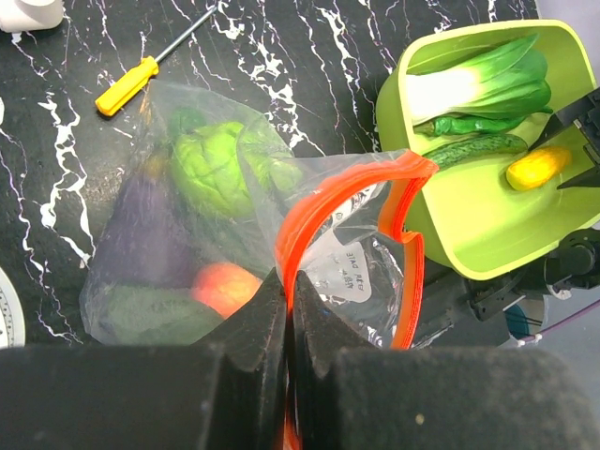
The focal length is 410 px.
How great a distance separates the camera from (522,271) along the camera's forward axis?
1.781ft

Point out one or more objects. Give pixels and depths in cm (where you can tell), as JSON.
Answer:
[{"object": "yellow-handled screwdriver", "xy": [130, 84], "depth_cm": 35.9}, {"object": "red-orange zipper", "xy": [346, 179], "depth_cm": 12.8}, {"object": "eggplant", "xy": [140, 235]}]

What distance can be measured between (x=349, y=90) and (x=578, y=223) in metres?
0.354

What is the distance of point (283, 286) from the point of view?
0.390 feet

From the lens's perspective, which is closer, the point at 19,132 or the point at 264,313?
the point at 264,313

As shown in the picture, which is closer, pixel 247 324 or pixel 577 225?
pixel 247 324

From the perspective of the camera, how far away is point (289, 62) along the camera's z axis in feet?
1.473

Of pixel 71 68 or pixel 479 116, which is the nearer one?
pixel 71 68

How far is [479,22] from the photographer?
1.937 feet

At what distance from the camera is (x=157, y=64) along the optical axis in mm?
374

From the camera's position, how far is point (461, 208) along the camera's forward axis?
0.545 meters

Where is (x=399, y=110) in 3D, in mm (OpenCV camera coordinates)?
(103, -119, 421)

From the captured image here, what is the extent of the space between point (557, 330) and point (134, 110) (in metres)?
0.662

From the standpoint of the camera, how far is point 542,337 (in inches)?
23.84

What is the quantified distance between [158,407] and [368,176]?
4.41 inches

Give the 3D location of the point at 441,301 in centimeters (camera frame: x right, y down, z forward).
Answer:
(18.3, 9.9, 52.6)

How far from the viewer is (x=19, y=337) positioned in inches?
12.60

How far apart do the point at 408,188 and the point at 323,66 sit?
35.8 cm
